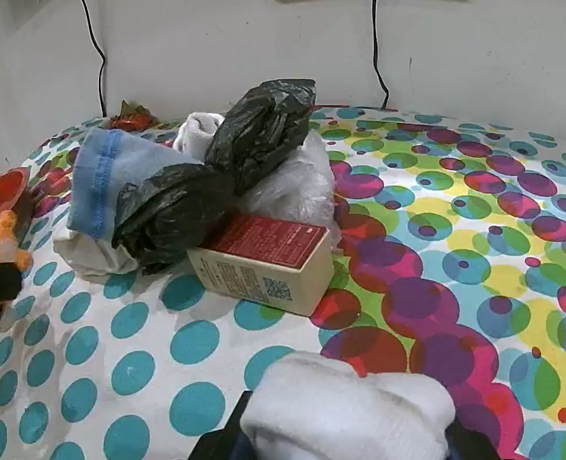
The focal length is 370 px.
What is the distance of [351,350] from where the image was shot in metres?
0.139

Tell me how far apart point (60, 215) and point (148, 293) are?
0.623ft

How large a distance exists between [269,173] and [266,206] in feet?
0.056

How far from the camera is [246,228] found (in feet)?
0.545

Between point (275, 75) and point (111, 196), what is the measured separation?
24.6 cm

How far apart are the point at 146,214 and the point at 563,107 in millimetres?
333

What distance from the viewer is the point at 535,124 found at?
266 mm

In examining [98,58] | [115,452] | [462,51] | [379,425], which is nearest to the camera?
[379,425]

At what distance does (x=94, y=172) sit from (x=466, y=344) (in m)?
0.185

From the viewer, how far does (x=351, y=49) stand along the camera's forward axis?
1.003 feet

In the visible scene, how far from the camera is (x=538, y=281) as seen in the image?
14.4 centimetres

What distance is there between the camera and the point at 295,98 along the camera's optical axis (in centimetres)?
18.7

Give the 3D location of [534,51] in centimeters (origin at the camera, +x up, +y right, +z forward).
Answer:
(16.6, 19.9, 22.9)

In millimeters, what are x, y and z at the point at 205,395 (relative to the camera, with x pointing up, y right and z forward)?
(-66, -34, 136)

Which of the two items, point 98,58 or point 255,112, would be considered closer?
point 255,112

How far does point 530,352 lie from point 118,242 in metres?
0.177

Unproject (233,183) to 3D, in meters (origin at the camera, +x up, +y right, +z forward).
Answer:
(0.021, -0.022, 0.161)

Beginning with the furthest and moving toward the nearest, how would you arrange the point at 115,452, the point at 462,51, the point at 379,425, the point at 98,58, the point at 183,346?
the point at 98,58
the point at 462,51
the point at 183,346
the point at 115,452
the point at 379,425

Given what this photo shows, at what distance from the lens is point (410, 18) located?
0.865ft

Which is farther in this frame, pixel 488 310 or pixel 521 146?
pixel 521 146

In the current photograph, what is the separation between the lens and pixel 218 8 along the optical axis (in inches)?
12.76

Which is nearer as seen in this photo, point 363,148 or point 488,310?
point 488,310

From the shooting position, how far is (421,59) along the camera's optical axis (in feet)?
0.931
